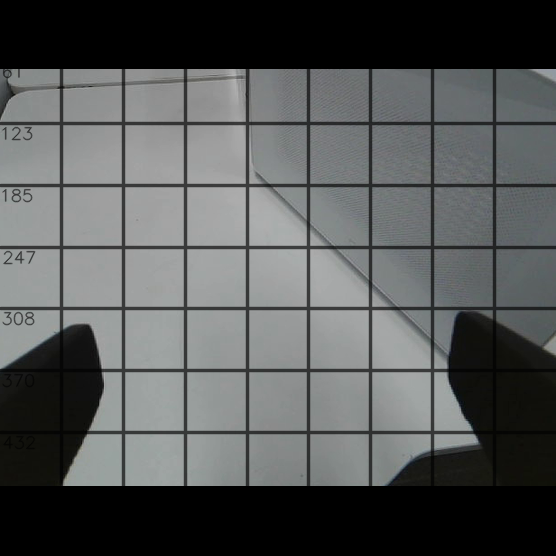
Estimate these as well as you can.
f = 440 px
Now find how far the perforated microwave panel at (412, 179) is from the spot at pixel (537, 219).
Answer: about 9.3 cm
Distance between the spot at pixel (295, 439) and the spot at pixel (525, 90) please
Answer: about 27.7 cm
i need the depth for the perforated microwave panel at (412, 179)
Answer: about 32.5 cm
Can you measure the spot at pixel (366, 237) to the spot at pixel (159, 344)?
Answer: about 21.0 cm
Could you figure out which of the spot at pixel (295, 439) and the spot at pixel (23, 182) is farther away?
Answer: the spot at pixel (23, 182)
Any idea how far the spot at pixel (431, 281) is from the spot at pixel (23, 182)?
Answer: about 47.9 cm
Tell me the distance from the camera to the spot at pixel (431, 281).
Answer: about 35.9 cm
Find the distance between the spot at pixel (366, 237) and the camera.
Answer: about 40.9 cm
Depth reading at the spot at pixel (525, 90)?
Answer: about 22.9 cm
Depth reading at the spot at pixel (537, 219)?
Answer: about 25.7 cm
